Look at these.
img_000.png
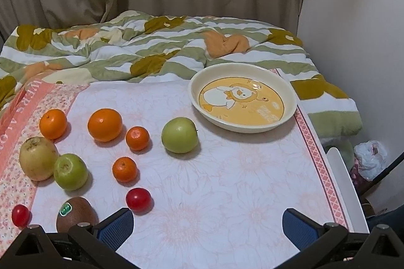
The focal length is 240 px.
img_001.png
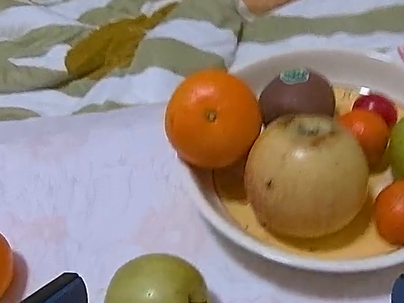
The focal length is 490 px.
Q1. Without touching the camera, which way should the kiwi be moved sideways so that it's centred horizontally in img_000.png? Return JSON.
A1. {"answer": "right"}

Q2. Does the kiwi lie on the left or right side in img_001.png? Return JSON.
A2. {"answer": "right"}

